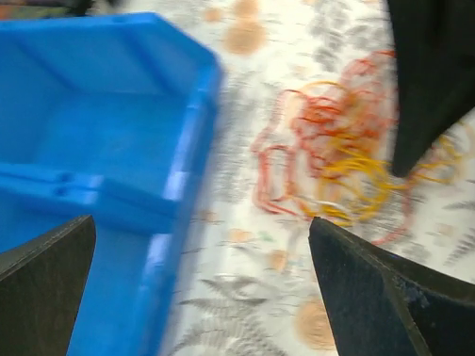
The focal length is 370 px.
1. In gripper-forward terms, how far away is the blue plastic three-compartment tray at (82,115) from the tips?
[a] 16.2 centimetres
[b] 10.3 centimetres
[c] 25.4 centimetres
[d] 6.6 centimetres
[c]
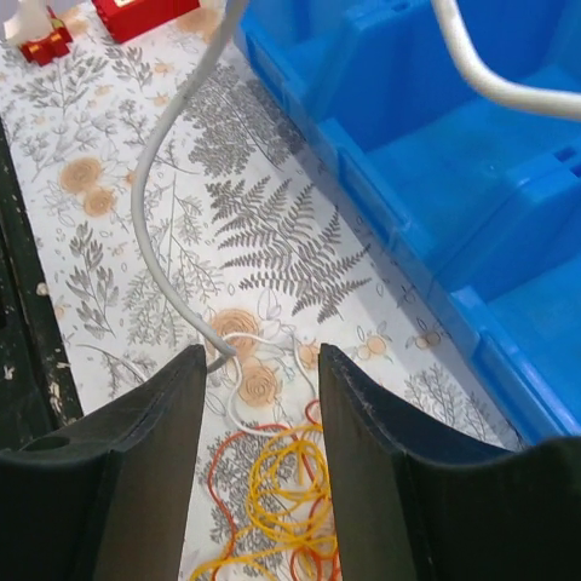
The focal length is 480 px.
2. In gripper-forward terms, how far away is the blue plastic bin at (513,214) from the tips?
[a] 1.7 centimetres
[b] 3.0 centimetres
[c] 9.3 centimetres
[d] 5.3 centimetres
[c]
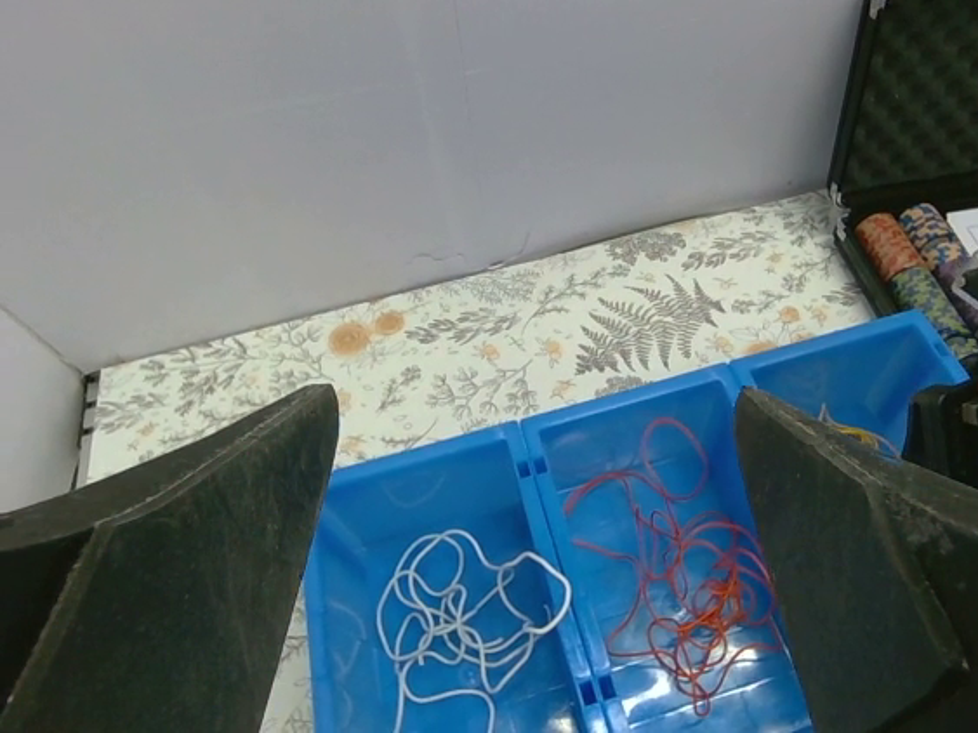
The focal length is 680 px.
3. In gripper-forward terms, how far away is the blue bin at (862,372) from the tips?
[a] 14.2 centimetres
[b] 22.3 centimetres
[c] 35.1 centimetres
[b]
